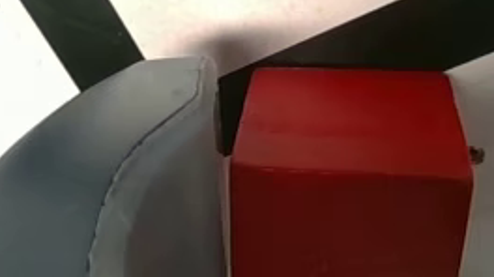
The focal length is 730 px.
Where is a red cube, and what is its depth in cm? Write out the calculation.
Pixel: (348, 216)
Edges: (231, 204), (469, 213)
Apparent size = sqrt((469 - 231)^2 + (213 - 204)^2) = 238 px
Physical size: about 3.8 cm
Depth = focal length * physical size / apparent size = 730 * 3.8 / 238 = 11.7 cm
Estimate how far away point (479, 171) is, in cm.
16.0
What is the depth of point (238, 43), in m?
0.15
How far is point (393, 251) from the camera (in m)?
0.12
